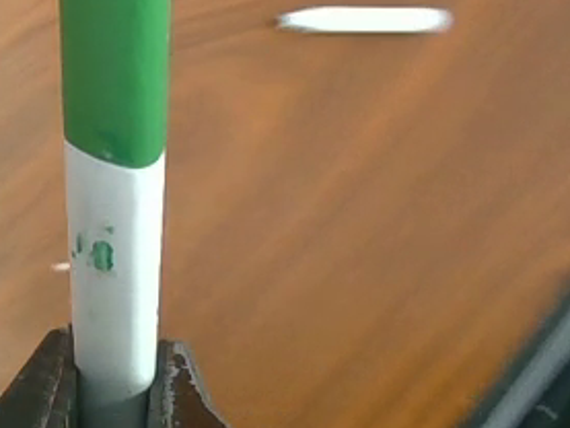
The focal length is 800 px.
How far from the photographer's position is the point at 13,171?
8.92 inches

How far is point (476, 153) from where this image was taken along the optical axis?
0.380 meters

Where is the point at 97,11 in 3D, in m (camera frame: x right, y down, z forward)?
(-0.019, -0.021, 0.082)

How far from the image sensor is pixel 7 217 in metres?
0.225

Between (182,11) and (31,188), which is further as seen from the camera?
(182,11)

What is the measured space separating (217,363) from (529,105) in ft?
0.727

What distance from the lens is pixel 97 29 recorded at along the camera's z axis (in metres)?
0.083

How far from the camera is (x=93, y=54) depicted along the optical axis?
85mm

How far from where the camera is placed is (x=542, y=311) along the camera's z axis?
41.3cm

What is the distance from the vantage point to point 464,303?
370 millimetres

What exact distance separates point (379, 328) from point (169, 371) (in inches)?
8.53

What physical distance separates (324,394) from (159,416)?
0.695 feet

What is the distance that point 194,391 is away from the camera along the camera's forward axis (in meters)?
0.116

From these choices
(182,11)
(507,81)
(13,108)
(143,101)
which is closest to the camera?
(143,101)

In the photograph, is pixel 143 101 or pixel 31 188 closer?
pixel 143 101

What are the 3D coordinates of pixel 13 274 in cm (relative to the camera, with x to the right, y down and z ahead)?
(-7.9, 1.8, 22.5)

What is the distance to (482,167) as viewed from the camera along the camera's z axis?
15.10 inches

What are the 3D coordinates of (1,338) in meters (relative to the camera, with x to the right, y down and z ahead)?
(-0.082, 0.036, 0.222)

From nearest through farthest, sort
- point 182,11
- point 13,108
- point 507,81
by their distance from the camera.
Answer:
point 13,108 < point 182,11 < point 507,81

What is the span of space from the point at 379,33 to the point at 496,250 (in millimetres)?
119

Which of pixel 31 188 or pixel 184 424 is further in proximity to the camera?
pixel 31 188

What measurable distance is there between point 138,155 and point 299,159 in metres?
0.213

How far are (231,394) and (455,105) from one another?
0.171m
